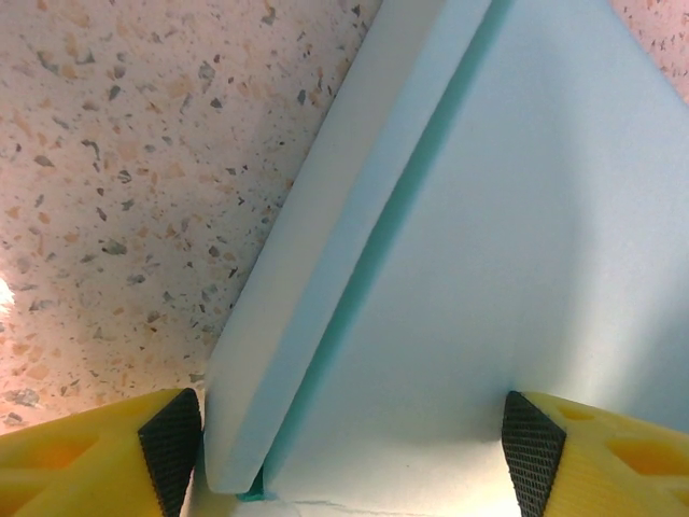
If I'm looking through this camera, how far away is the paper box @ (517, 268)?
8 centimetres
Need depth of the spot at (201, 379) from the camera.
10 centimetres
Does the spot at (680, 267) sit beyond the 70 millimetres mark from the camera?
yes
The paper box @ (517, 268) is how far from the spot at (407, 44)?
5 centimetres
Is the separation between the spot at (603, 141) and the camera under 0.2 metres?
yes
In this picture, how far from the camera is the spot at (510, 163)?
8 centimetres
